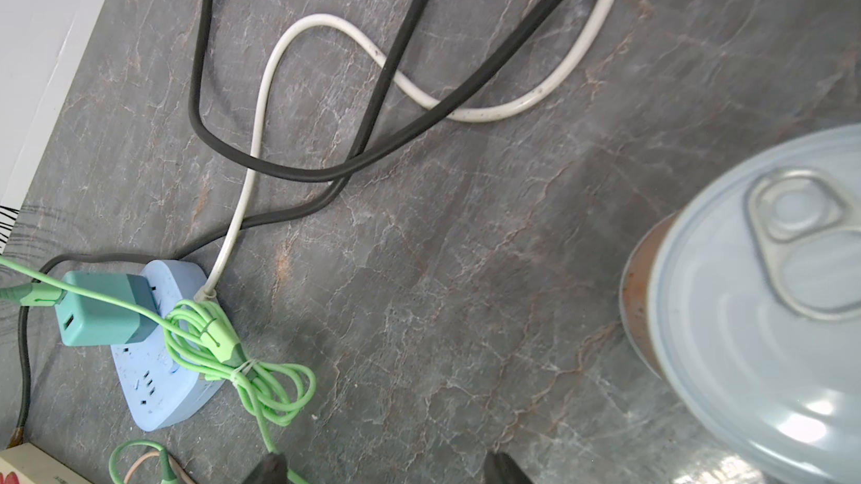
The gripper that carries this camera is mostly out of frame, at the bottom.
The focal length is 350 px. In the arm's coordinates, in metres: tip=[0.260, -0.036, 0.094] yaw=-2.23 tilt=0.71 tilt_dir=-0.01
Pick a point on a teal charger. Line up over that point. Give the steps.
Teal charger: at (92, 321)
Spot straight below the gripper: (470, 396)
Gap right in the picture ≈ -0.209 m
Gap up in the picture ≈ 0.031 m
Picture right, in the arm's axes = (cos(yaw), sin(yaw)) = (cos(-2.23), sin(-2.23)) = (-0.612, -0.790)
Picture up, in the arm's axes = (-sin(yaw), cos(yaw)) = (0.790, -0.612)
Move = gap right · picture right + gap up · picture up = -0.209 · (-0.612, -0.790) + 0.031 · (0.790, -0.612) = (0.152, 0.146) m
New position = tip + move = (0.260, -0.036) + (0.152, 0.146) = (0.412, 0.110) m
Distance to move = √(0.152² + 0.146²) = 0.211 m
Lined up before moving (within 0.02 m)? 0.211 ≥ 0.02, so no
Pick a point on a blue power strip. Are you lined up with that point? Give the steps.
Blue power strip: at (165, 391)
Spot straight below the gripper: (470, 396)
Gap right in the picture ≈ -0.203 m
Gap up in the picture ≈ -0.014 m
Picture right, in the arm's axes = (cos(yaw), sin(yaw)) = (cos(-2.23), sin(-2.23)) = (-0.612, -0.790)
Picture up, in the arm's axes = (-sin(yaw), cos(yaw)) = (0.790, -0.612)
Move = gap right · picture right + gap up · picture up = -0.203 · (-0.612, -0.790) + (-0.014) · (0.790, -0.612) = (0.113, 0.169) m
New position = tip + move = (0.260, -0.036) + (0.113, 0.169) = (0.373, 0.133) m
Distance to move = √(0.113² + 0.169²) = 0.203 m
Lined up (within 0.02 m)? 0.203 ≥ 0.02, so no
